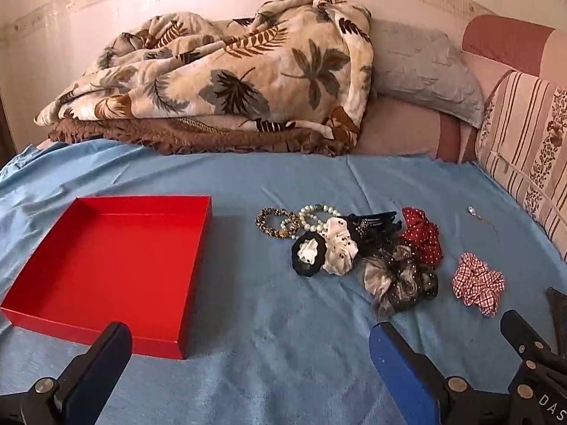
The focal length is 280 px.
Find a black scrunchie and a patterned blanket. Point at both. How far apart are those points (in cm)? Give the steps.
Black scrunchie: pixel (303, 268), depth ≈ 32.5 cm
Patterned blanket: pixel (293, 67), depth ≈ 49.2 cm
Gap across the image ≈ 39.2 cm
Depth gap = 49.2 − 32.5 = 16.7 cm
Total distance = √(gap across the image² + depth gap²) = √(39.2² + 16.7²) = 42.6 cm
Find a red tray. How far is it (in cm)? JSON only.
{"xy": [115, 258], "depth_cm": 33.8}
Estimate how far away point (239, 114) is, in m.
0.549
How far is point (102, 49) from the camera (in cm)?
65.3
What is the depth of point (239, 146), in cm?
60.0
